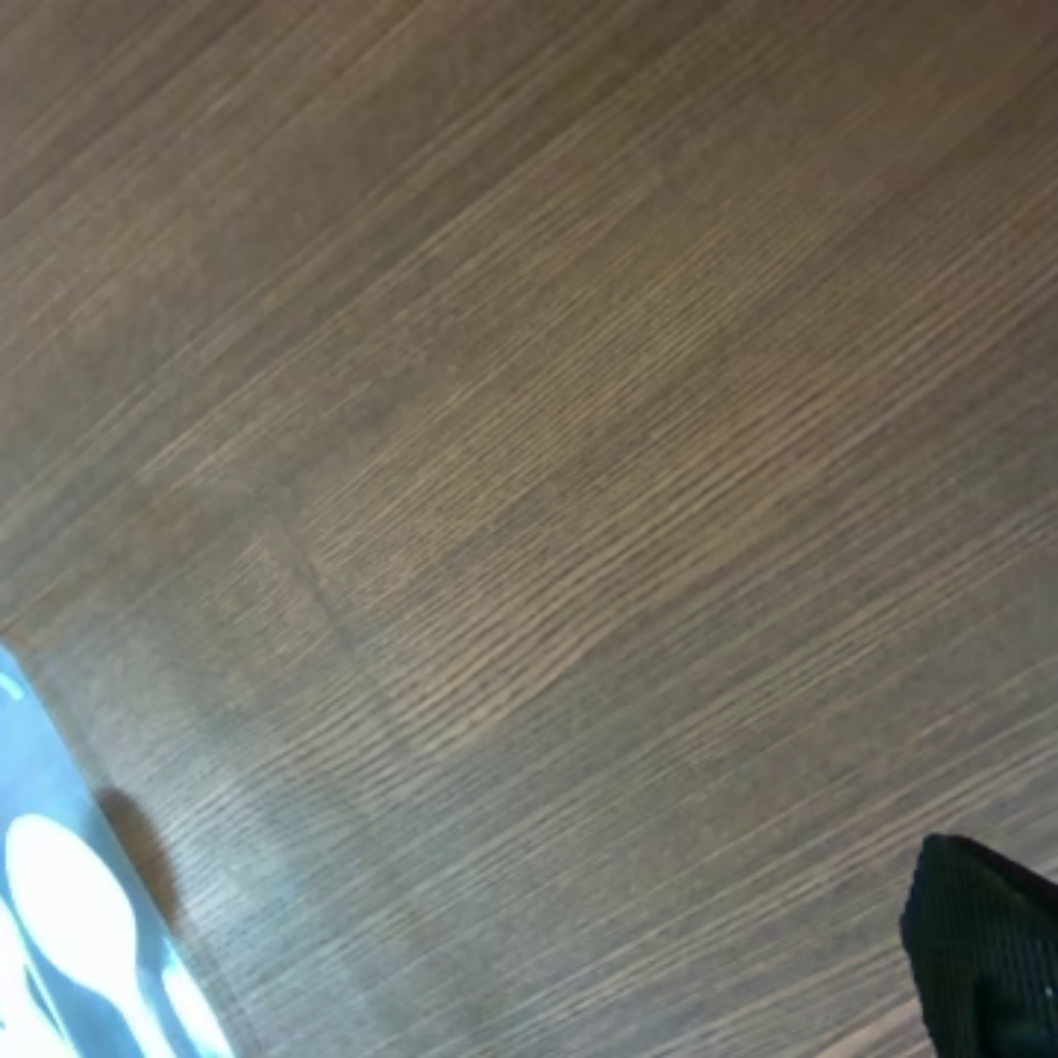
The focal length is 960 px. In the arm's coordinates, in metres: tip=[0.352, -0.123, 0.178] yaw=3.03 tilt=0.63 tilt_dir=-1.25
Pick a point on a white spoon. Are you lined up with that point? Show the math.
White spoon: at (63, 886)
Going straight down, the gripper lands at: (639, 735)
Offset right in the picture ≈ -0.185 m
Offset up in the picture ≈ -0.054 m
Picture right, in the arm's axes = (cos(yaw), sin(yaw)) = (cos(3.03), sin(3.03)) = (-0.994, 0.111)
Picture up, in the arm's axes = (-sin(yaw), cos(yaw)) = (-0.111, -0.994)
Move = offset right × picture right + offset up × picture up = -0.185 × (-0.994, 0.111) + (-0.054) × (-0.111, -0.994) = (0.190, 0.033) m
New position = tip + move = (0.352, -0.123) + (0.190, 0.033) = (0.542, -0.090) m
Distance to move = √(0.190² + 0.033²) = 0.193 m
Lined up (within 0.02 m)? 0.193 ≥ 0.02, so no
